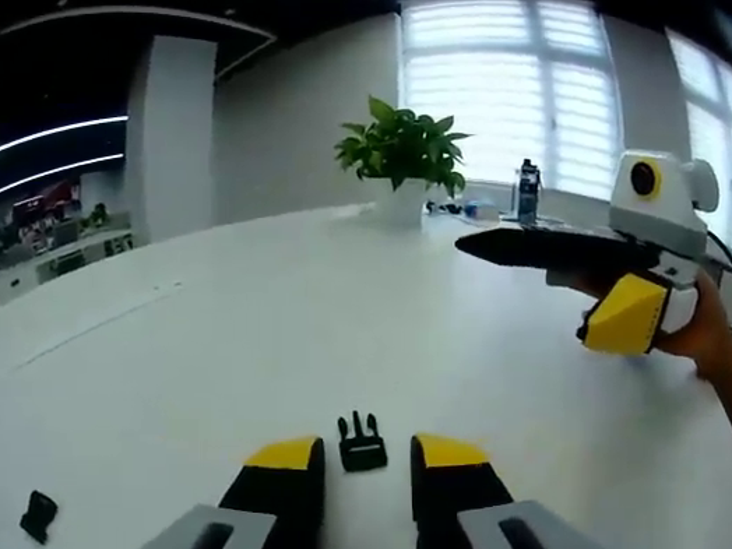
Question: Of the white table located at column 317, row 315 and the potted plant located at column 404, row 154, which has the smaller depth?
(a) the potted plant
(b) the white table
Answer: (b)

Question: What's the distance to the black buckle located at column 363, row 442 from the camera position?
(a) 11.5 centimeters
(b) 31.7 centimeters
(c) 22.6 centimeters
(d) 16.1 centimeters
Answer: (a)

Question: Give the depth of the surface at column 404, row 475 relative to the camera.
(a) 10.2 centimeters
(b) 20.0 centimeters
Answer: (a)

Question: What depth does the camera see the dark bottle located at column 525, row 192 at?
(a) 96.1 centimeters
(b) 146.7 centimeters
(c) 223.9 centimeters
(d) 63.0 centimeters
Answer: (a)

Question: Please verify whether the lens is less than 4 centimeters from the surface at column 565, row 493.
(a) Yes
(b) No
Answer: (b)

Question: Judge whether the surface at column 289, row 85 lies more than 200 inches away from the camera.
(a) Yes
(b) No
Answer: (b)

